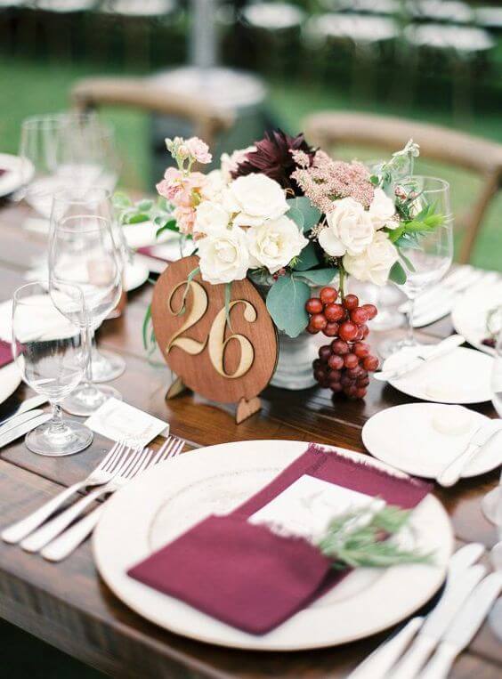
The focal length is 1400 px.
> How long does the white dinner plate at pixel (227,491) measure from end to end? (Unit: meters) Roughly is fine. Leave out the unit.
0.29
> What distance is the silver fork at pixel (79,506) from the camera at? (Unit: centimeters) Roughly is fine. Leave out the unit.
126
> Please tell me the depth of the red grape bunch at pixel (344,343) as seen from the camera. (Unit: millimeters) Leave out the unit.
1436
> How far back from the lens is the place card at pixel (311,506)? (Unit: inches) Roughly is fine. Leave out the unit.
49
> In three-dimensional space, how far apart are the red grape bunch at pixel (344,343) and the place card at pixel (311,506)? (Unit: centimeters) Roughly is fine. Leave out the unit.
24
